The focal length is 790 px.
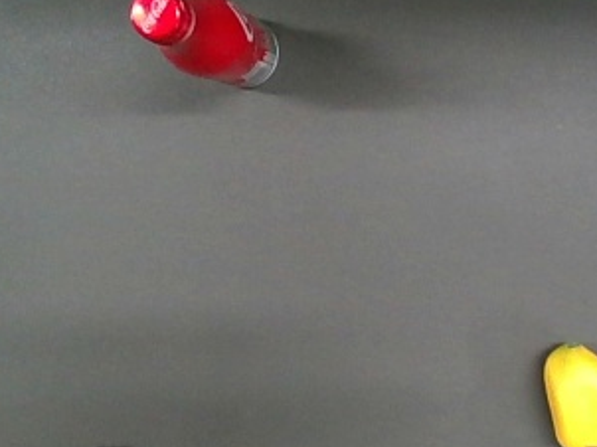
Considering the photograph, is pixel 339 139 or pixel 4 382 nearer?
pixel 339 139

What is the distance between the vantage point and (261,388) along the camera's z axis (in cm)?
64.1

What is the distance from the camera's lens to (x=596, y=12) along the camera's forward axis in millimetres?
564

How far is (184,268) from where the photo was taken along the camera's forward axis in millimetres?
635

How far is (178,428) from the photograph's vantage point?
657 mm

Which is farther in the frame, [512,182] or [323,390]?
[323,390]

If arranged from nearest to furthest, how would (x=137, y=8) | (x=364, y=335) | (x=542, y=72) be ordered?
(x=137, y=8) → (x=542, y=72) → (x=364, y=335)

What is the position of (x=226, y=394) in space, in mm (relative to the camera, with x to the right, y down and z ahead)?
(-56, 137, 647)

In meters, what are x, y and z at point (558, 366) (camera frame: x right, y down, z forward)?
(0.195, 0.109, 0.576)

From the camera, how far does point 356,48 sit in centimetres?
59.3

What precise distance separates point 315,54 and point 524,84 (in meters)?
0.162

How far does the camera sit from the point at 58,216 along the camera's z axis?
0.643 m

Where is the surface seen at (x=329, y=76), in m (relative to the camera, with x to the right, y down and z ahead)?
(0.024, -0.113, 0.598)

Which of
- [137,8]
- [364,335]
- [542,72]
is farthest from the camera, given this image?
[364,335]

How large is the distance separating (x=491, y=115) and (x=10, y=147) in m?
0.372

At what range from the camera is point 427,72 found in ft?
1.929

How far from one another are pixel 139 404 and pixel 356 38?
338mm

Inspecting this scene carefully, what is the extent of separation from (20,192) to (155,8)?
0.917 feet

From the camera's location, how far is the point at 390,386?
62.6cm

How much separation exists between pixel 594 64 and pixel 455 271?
0.629 ft

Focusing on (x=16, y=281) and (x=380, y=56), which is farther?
(x=16, y=281)

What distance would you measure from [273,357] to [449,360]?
0.459 ft

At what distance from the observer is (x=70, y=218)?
2.106 ft
